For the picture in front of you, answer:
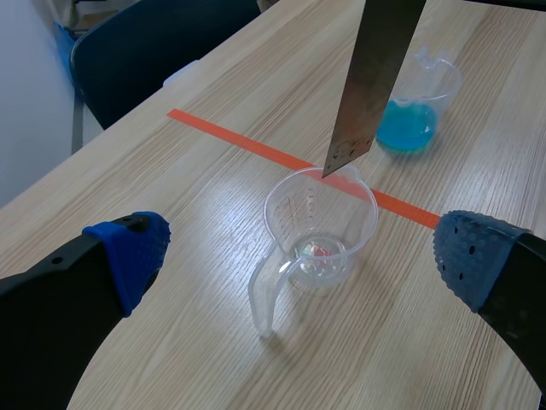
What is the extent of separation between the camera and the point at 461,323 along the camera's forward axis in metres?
0.29

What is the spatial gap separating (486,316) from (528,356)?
1.2 cm

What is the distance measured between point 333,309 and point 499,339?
0.14m

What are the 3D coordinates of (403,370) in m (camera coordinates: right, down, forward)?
(0.107, 0.133, 0.277)

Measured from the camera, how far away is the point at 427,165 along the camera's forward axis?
408 mm

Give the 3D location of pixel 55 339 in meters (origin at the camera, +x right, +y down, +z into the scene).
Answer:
(-0.047, 0.027, 0.070)

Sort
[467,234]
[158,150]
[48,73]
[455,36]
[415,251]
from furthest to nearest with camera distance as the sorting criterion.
[48,73] > [455,36] > [158,150] > [415,251] > [467,234]

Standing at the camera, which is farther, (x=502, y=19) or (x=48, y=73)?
(x=48, y=73)

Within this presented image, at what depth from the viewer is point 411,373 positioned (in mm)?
275

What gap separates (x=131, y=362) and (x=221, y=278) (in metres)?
0.11

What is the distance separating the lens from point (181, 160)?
1.498 feet

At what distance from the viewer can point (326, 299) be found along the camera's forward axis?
32.0 cm

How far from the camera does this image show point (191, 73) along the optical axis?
1.915 feet

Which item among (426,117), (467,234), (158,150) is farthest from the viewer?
(158,150)

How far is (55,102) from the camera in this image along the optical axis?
5.083ft

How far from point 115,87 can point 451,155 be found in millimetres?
542

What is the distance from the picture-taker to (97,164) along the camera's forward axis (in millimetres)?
467

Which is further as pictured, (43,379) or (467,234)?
(467,234)

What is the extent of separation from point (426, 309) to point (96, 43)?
0.63m

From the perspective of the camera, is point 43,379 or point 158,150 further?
point 158,150

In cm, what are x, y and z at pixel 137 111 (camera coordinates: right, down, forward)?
(-22.0, -15.9, 53.2)

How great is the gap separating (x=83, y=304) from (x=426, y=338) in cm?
29.0

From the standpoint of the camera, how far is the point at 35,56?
58.09 inches
